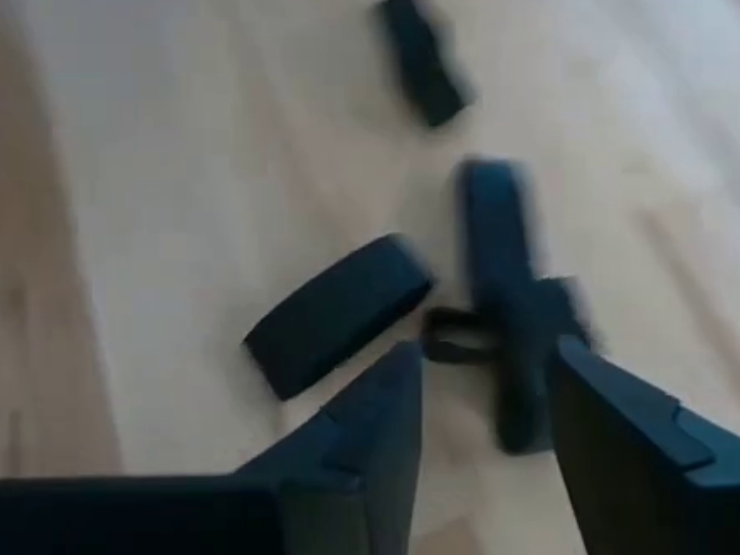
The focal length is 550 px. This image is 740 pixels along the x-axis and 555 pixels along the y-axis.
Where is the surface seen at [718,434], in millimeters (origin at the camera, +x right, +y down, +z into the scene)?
(43, 19, 62)

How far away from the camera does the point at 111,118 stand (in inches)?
7.53

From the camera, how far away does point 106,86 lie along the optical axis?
19.6 cm

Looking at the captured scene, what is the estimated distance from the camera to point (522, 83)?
20.5 centimetres

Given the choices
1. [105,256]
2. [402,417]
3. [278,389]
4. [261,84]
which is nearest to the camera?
[402,417]

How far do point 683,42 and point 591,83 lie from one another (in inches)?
2.08

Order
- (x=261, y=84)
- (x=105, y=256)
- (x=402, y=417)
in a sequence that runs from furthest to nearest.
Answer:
(x=261, y=84), (x=105, y=256), (x=402, y=417)

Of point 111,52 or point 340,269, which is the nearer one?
point 340,269

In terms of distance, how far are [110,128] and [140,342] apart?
0.07 metres

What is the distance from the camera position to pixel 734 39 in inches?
8.62

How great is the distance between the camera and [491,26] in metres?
0.21

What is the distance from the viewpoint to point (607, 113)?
0.662 ft

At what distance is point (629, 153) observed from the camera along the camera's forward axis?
196 mm

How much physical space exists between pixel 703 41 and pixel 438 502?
0.22m

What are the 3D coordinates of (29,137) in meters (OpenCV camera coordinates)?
(-0.108, -0.045, 0.188)

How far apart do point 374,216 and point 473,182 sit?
1.36 inches

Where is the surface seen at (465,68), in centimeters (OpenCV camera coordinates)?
(3.7, -8.1, 20.6)

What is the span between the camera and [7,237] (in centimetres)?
17.5

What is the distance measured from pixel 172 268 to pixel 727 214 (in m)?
0.19

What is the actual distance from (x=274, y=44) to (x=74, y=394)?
134mm

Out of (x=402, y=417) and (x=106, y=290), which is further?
(x=106, y=290)

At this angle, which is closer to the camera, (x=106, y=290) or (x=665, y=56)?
(x=106, y=290)

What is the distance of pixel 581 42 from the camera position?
21.4 cm
